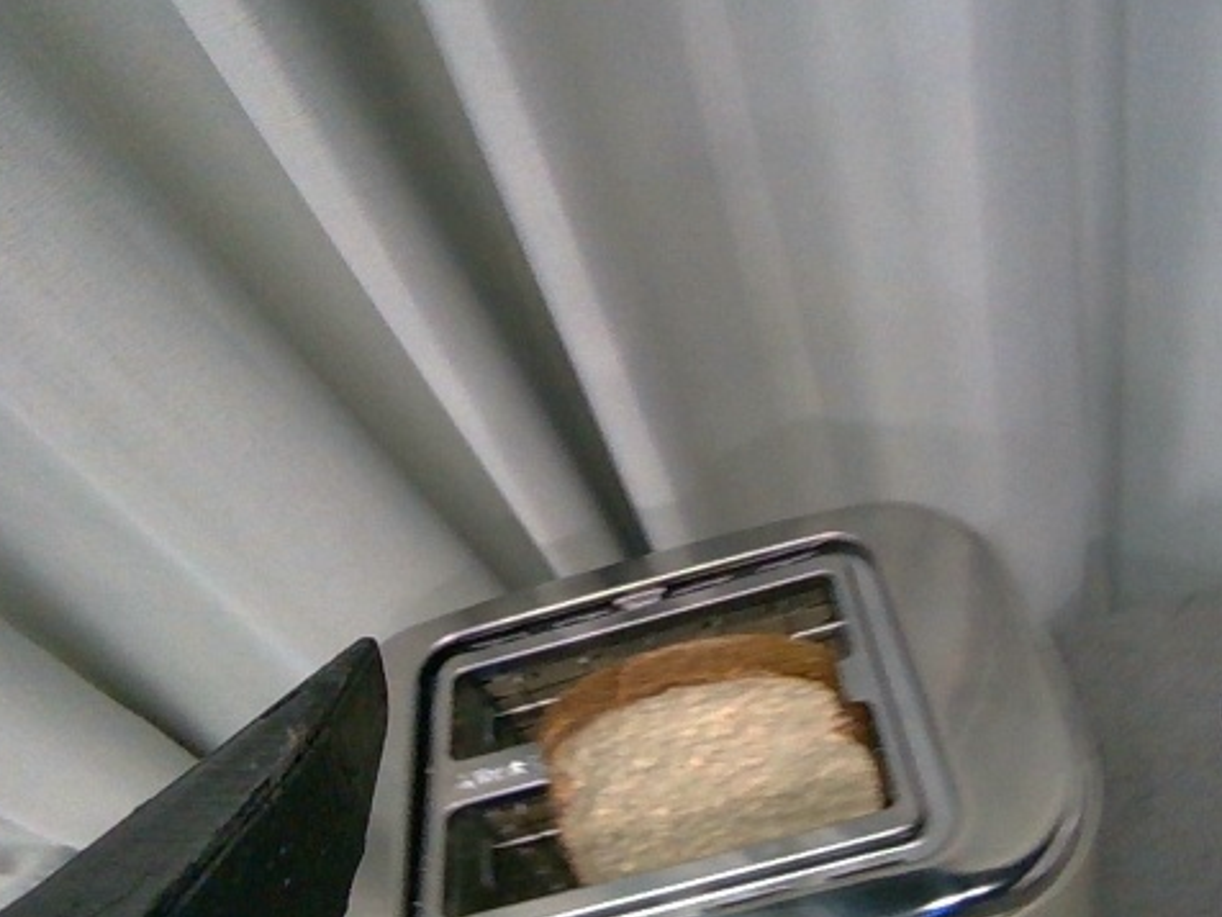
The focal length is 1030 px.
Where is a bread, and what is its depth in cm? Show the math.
Location: (697, 748)
Opposite edges: (553, 785), (859, 709)
Size in the image = sqrt((859 - 553)^2 + (785 - 709)^2) = 315 px
Actual size ≈ 9.4 cm
Distance from the camera = focal length * actual size / size in the image = 1030 * 9.4 / 315 = 30.7 cm
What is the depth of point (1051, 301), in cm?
41.3
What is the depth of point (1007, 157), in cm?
35.3
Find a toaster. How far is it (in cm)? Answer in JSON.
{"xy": [925, 915], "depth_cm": 26.8}
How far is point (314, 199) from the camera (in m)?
0.332
